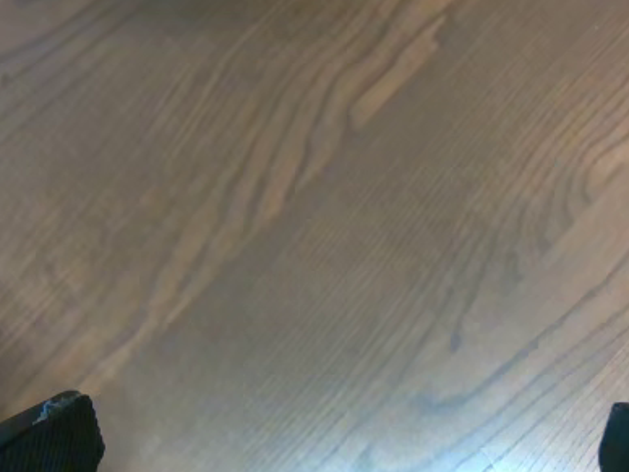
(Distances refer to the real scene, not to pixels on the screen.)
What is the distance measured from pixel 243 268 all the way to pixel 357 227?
0.317 ft

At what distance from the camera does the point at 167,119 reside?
438mm

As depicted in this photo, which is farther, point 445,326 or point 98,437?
point 445,326

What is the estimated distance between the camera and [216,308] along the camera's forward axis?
42.3 centimetres

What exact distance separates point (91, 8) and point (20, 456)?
0.455m

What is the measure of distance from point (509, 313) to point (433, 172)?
0.130 metres

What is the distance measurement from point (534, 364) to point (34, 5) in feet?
1.655

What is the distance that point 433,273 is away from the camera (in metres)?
0.420

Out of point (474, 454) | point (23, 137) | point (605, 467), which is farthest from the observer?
point (23, 137)

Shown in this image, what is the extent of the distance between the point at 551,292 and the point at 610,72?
0.632 ft

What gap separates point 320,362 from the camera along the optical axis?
1.367ft

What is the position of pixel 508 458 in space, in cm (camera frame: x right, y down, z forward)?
(15.5, 17.7, 40.5)

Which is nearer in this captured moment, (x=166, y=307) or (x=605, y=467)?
(x=605, y=467)

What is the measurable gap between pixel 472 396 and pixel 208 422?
0.692 feet

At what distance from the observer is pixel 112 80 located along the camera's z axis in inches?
17.43

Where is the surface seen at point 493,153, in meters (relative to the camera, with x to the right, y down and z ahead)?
(0.148, -0.068, 0.427)

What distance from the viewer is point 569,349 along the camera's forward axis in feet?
1.349

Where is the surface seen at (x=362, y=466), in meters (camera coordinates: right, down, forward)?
(0.038, 0.182, 0.409)

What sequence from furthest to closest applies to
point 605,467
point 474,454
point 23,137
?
point 23,137
point 474,454
point 605,467

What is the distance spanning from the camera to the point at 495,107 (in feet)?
1.412

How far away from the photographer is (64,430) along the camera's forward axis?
0.087 meters

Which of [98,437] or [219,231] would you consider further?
[219,231]

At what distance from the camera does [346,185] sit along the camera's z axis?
16.87 inches
